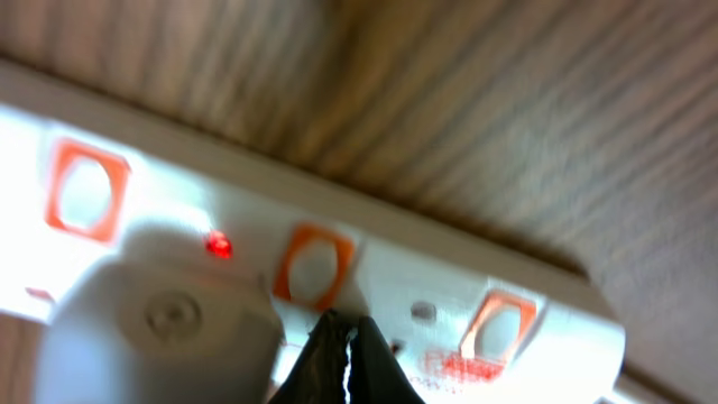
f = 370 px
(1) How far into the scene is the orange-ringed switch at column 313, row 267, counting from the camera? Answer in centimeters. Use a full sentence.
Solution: In camera coordinates, the orange-ringed switch at column 313, row 267 has a depth of 9.2 centimeters.
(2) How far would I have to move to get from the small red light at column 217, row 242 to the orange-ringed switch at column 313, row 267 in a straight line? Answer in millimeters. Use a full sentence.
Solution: The small red light at column 217, row 242 and the orange-ringed switch at column 313, row 267 are 24 millimeters apart.
